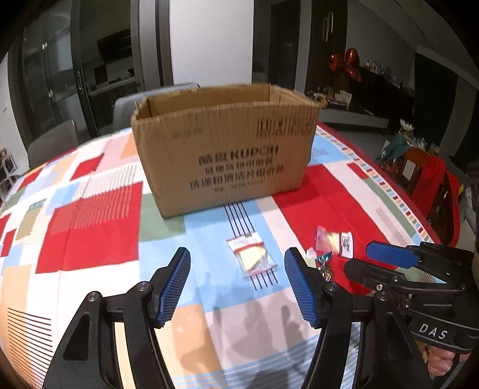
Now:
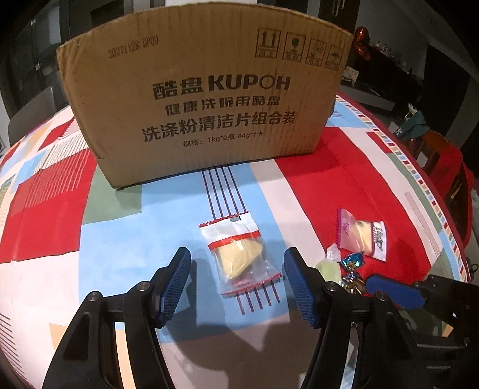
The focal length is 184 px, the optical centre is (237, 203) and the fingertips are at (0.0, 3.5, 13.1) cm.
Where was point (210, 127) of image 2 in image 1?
[231, 180]
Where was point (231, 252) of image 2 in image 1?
[247, 254]
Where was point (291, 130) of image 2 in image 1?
[281, 177]
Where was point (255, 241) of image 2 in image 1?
[261, 248]
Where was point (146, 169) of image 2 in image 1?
[189, 205]
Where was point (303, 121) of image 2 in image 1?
[289, 171]
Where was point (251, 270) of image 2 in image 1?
[259, 264]
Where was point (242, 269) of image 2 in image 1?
[254, 263]
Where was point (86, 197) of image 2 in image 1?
[138, 223]
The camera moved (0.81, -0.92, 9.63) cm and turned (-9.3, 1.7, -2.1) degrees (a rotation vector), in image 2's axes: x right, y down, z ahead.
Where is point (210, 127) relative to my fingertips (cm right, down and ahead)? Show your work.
In image 1: (231, 180)
Lens distortion: too large to triangulate
Depth ≈ 13.9 cm
Right of the camera ≈ -2.2 cm
Down from the camera ≈ -6.2 cm
Offset = (right, down, depth) - fingertips = (-2.2, -6.2, 13.9) - (0.0, 3.5, 13.1) = (-2.2, -9.7, 0.8) cm
Between the fingers? no
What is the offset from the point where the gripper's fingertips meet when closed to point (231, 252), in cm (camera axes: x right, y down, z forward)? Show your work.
In image 1: (247, 254)
Lens distortion: small
Corrected for the turn = (247, 254) rotated by (9.3, -1.7, 2.1) degrees = (240, 223)
Parallax in y = 223 - 252 = -29 px
Pixels from centre = 223 - 203 = 20 px
Depth = (focal length · move down - pixels from centre · move ahead) / parallax = (184 · (-0.92) - 20 · 9.63) / (-29) = (-169.28 - 192.6) / (-29) = -361.88 / (-29) = 12.5 cm
Right of the camera = (x - centre x) · depth / focal length = (231 - 237) · 12.5 / 184 = -0.4 cm
Down from the camera = (y - centre y) · depth / focal length = (252 - 203) · 12.5 / 184 = 3.3 cm
Offset = (right, down, depth) - fingertips = (-0.4, 3.3, 12.5) - (0.0, 3.5, 13.1) = (-0.4, -0.2, -0.6) cm
Between the fingers? yes
